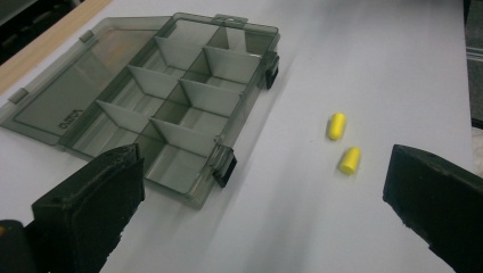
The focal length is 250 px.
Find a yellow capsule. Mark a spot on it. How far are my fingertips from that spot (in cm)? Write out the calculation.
Where the fingertips would meet: pixel (262, 152), depth ~ 11.4 cm
Yellow capsule: pixel (349, 164), depth ~ 20.2 cm
Forward = object depth - fingertip depth = 20.2 - 11.4 = 8.8 cm
Right of the fingertips ~ 7.9 cm
Down from the fingertips ~ 1.5 cm
Distance = sqrt(forward**2 + right**2 + down**2) = sqrt(8.8**2 + 7.9**2 + 1.5**2) = 11.9 cm
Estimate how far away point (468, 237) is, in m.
0.063
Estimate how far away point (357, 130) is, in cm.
23.3
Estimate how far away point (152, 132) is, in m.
0.215
